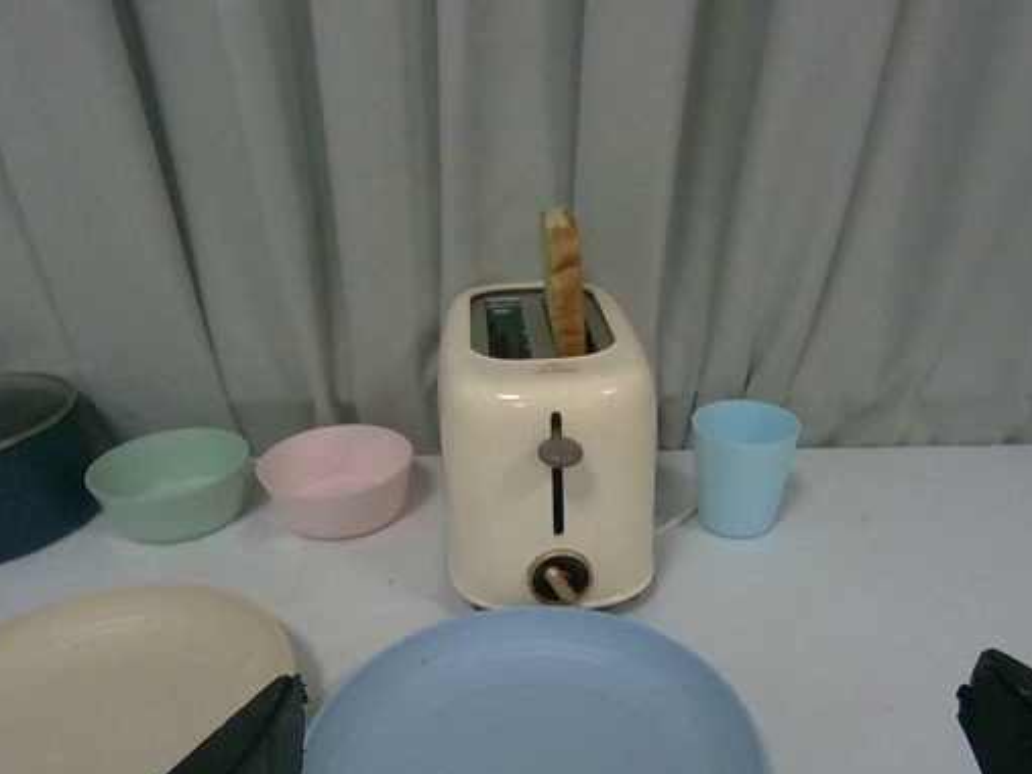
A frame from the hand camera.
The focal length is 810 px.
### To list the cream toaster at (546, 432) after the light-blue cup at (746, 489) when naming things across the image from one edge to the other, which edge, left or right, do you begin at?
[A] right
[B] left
A

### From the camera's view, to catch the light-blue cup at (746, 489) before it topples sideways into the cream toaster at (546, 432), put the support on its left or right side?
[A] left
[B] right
A

